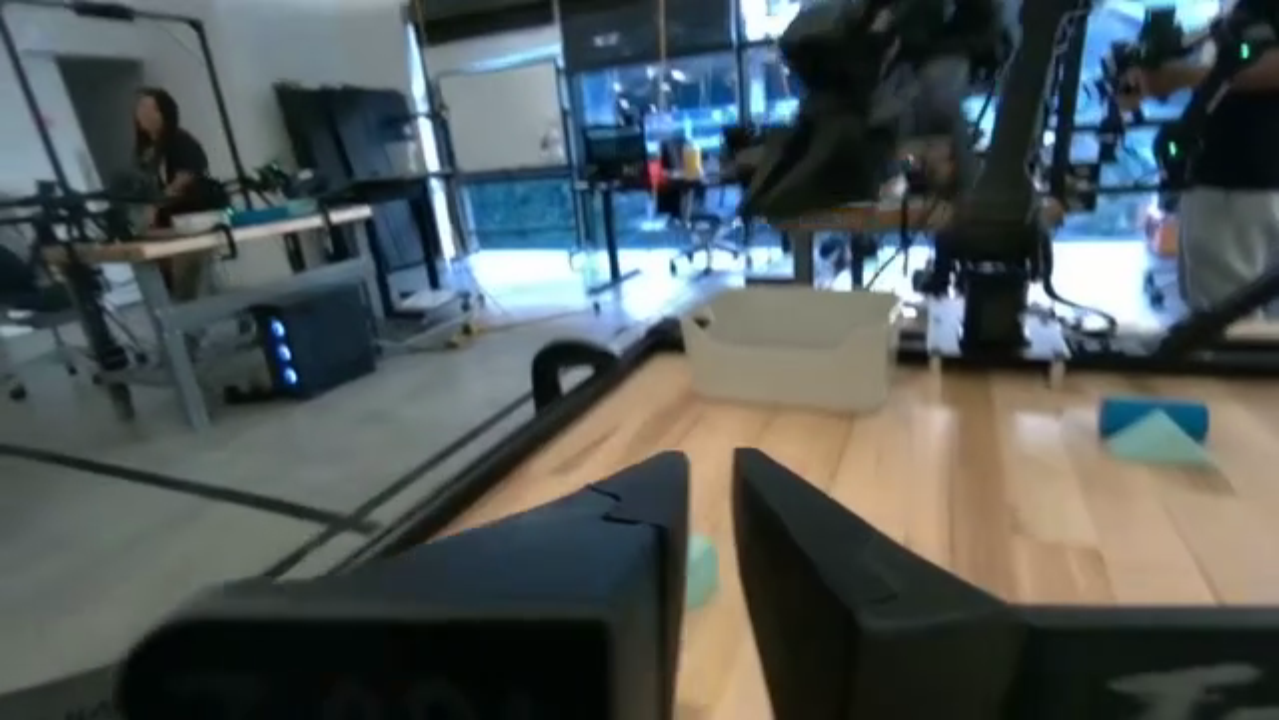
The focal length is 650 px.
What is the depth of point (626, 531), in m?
0.07
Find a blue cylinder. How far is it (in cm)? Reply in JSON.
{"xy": [1122, 411], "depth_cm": 48.5}
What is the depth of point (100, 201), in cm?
289.3
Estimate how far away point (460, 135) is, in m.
4.84
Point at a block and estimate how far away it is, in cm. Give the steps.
Pixel: (704, 559)
Endpoints: (702, 537), (702, 605)
Size in pixels = 605 - 537 = 68 px
Physical size ~ 3.8 cm
Depth = focal length * physical size / size in pixels = 650 * 3.8 / 68 = 36.3 cm
